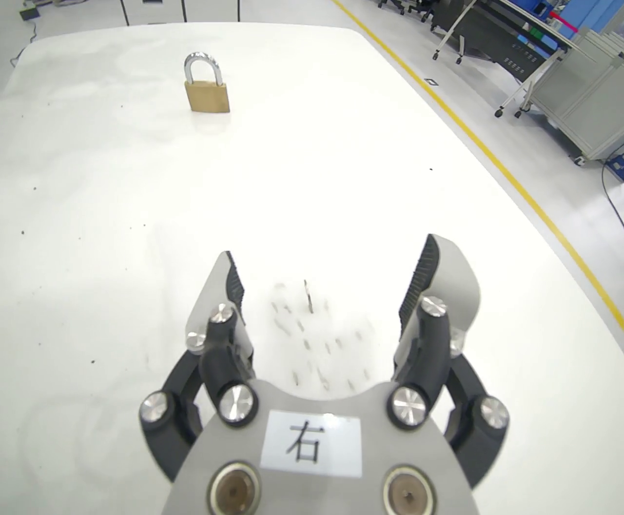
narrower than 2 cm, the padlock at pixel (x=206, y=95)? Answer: Nope
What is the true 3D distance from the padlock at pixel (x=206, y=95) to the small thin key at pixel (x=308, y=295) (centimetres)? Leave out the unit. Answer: 25.9
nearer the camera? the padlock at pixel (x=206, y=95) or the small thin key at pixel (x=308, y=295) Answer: small thin key
